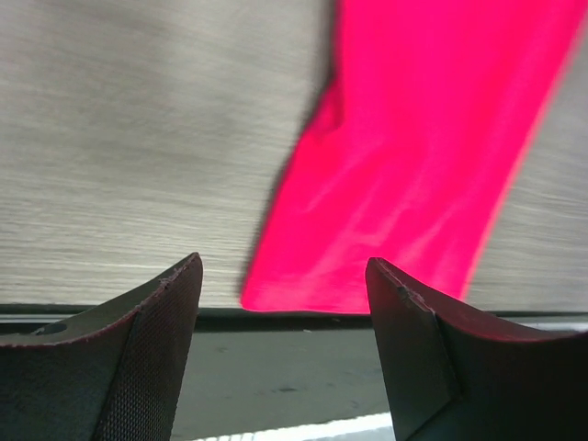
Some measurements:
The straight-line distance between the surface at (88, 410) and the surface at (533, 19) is 33.3 cm.
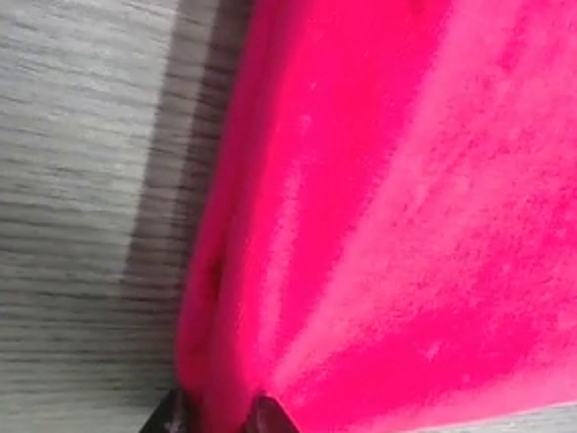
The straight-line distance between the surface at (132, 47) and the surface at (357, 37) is 3.6 cm.
